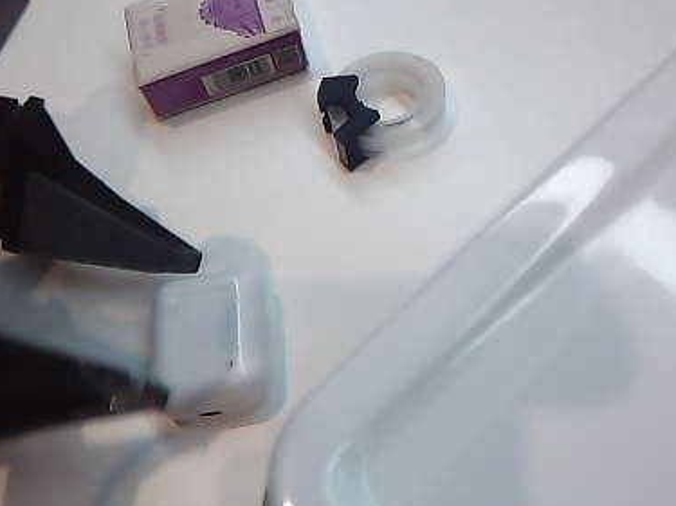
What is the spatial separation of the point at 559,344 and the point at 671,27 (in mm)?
150

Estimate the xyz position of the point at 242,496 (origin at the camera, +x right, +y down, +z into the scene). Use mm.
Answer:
(-32, 81, 267)

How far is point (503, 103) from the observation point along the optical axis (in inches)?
13.31

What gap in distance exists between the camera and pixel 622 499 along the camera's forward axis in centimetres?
24.4

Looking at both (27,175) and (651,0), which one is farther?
(651,0)

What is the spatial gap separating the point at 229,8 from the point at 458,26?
0.328 feet

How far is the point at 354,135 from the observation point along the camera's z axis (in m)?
0.323

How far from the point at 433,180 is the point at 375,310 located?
0.199 feet

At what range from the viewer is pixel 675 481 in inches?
9.62

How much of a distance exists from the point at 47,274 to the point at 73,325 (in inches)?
1.20

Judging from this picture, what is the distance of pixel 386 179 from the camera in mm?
329

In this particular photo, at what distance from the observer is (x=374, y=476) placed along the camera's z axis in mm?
259

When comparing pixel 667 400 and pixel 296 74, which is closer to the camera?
pixel 667 400

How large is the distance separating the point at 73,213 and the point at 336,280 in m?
0.099

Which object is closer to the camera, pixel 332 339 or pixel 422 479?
pixel 422 479

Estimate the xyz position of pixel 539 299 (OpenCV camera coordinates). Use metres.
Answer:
(0.069, 0.016, 0.285)

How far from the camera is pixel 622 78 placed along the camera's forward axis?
0.333 meters

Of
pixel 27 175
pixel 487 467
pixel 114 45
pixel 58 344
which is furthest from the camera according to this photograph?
pixel 114 45

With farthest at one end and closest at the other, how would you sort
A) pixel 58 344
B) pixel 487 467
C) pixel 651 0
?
pixel 651 0 → pixel 58 344 → pixel 487 467

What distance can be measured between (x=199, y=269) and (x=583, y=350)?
0.467 feet

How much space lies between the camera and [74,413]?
0.810 ft

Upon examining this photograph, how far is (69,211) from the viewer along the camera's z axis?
291mm

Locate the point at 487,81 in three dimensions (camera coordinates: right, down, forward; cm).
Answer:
(6.1, -7.0, 34.6)
